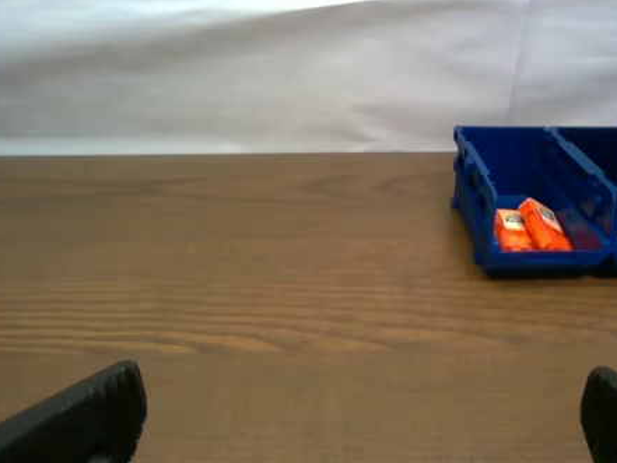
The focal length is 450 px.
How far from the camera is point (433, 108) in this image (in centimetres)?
56.2

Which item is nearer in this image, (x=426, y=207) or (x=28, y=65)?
(x=426, y=207)

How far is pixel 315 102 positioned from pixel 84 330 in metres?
0.366

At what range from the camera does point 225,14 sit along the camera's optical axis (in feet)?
1.731

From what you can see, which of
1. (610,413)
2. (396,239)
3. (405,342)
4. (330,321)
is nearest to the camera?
(610,413)

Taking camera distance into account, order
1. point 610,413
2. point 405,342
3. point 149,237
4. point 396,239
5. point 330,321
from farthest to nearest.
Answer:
1. point 149,237
2. point 396,239
3. point 330,321
4. point 405,342
5. point 610,413

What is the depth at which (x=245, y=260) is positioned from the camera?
417mm

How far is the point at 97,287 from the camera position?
0.397 metres

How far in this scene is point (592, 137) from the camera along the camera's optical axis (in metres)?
0.448

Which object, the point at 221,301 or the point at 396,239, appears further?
the point at 396,239

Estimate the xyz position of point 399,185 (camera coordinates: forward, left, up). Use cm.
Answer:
(52.2, -10.7, 5.4)

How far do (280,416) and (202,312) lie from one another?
11.6 cm

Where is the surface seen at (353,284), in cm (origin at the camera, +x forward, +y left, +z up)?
(37.9, -3.8, -4.4)

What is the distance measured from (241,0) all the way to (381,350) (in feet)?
1.373

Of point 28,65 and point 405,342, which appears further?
point 28,65

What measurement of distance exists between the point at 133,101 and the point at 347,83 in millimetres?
271

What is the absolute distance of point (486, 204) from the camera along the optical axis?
361 mm

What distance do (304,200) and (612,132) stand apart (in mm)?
334

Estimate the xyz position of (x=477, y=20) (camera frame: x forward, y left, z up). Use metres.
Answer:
(0.500, -0.195, 0.243)

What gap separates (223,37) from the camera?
0.541m

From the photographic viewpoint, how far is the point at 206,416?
0.285 m

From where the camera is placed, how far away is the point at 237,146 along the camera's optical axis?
615 mm

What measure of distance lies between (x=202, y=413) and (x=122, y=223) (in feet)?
0.864
